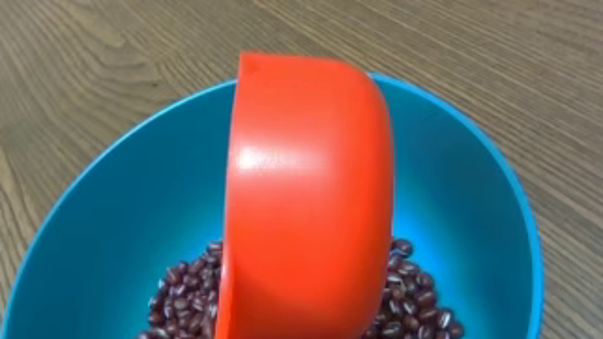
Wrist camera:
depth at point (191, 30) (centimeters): 45.1
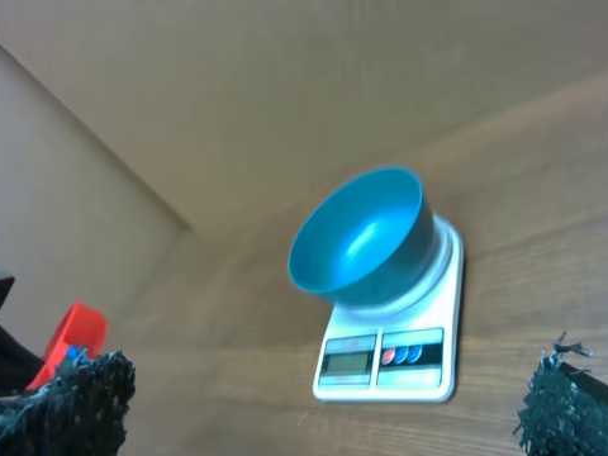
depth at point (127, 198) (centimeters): 106.9
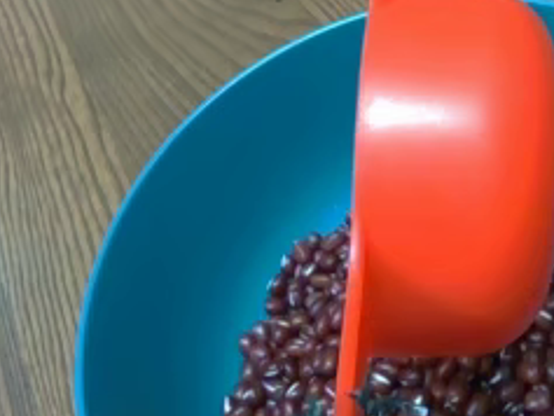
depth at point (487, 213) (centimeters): 9.9
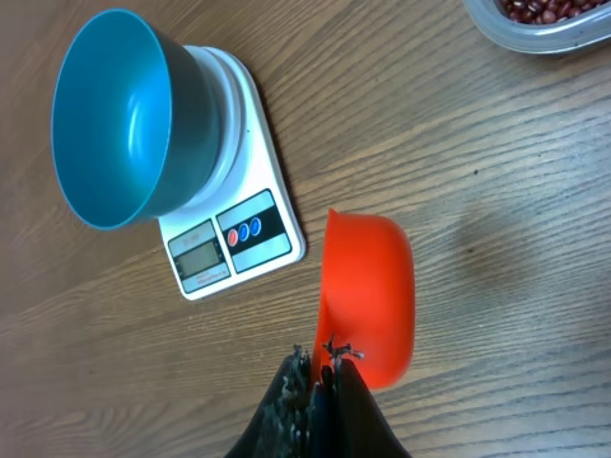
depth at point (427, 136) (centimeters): 28.0
